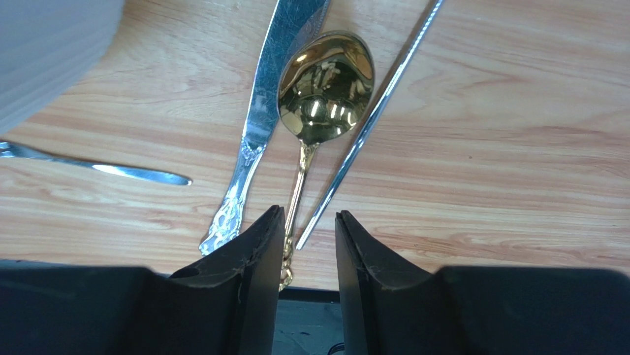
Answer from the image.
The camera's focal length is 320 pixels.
I need to move sideways to line up with the small silver fork near (97, 168), and the move is 127 mm left.
Measured against the claw, the silver knife near (259, 125) lies left.
Distance from the fingertips to the gold spoon near (326, 81): 60 mm.
